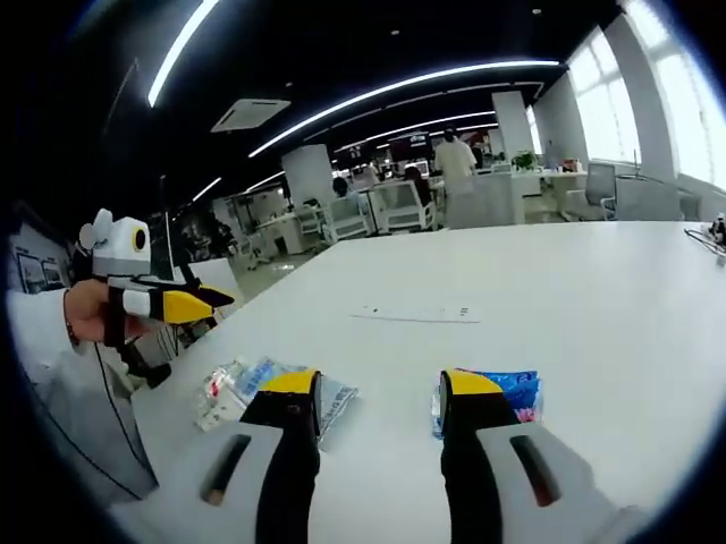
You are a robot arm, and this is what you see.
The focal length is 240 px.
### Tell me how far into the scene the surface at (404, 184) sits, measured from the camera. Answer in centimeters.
Approx. 246 centimeters.

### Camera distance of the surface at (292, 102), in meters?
Approx. 2.85 meters.

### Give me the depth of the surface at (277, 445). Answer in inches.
Approx. 2 inches.

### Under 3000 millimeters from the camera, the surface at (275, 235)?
No.

